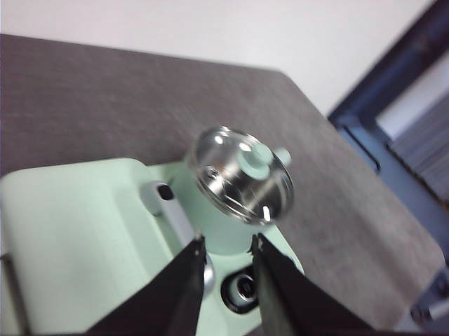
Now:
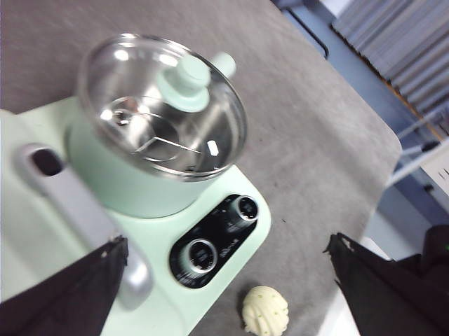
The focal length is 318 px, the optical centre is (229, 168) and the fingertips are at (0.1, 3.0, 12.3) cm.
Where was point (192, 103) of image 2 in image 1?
[258, 173]
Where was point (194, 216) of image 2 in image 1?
[243, 262]
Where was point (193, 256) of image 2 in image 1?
[240, 286]
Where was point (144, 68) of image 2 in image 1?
[228, 151]
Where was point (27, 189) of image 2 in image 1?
[146, 209]
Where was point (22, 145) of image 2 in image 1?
[148, 182]
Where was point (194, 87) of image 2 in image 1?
[261, 162]
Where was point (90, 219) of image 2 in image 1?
[185, 233]
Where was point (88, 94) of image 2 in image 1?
[194, 158]
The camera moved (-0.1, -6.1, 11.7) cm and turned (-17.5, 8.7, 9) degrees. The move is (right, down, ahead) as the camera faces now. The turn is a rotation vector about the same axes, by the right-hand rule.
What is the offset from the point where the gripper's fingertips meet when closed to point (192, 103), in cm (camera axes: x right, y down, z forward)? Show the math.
Match in image 1: (258, 173)
Lens distortion: small
Corrected for the turn = (258, 173) rotated by (17.5, -8.7, -9) degrees = (202, 73)
Shift in y = 73 − 103 = -30 px
Pixels from centre = 73 − 168 = -95 px
Depth = (focal length × move down − pixels from centre × move ahead) ÷ shift = (318 × (-6.1) − (-95) × 11.7) ÷ (-30) = (-1939.8 − (-1111.5)) ÷ (-30) = -828.3 ÷ (-30) = 27.6 cm
Right of the camera = (x − centre x) × depth ÷ focal length = (192 − 229) × 27.6 ÷ 318 = -3.2 cm
Down from the camera = (y − centre y) × depth ÷ focal length = (103 − 168) × 27.6 ÷ 318 = -5.6 cm
Offset = (right, down, depth) − fingertips = (-3.2, -5.6, 27.6) − (0.1, 3.0, 12.3) = (-3.3, -8.6, 15.3) cm
Between the fingers? no
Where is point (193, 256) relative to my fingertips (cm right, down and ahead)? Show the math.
Match in image 1: (240, 286)
Lens distortion: small
Corrected for the turn = (240, 286) rotated by (17.5, -8.7, -9) degrees = (202, 185)
Shift in y = 185 − 256 = -71 px
Pixels from centre = 185 − 168 = 17 px
Depth = (focal length × move down − pixels from centre × move ahead) ÷ shift = (318 × (-6.1) − 17 × 11.7) ÷ (-71) = (-1939.8 − 198.9) ÷ (-71) = -2138.7 ÷ (-71) = 30.1 cm
Right of the camera = (x − centre x) × depth ÷ focal length = (193 − 229) × 30.1 ÷ 318 = -3.4 cm
Down from the camera = (y − centre y) × depth ÷ focal length = (256 − 168) × 30.1 ÷ 318 = 8.3 cm
Offset = (right, down, depth) − fingertips = (-3.4, 8.3, 30.1) − (0.1, 3.0, 12.3) = (-3.5, 5.3, 17.8) cm
Between the fingers? no
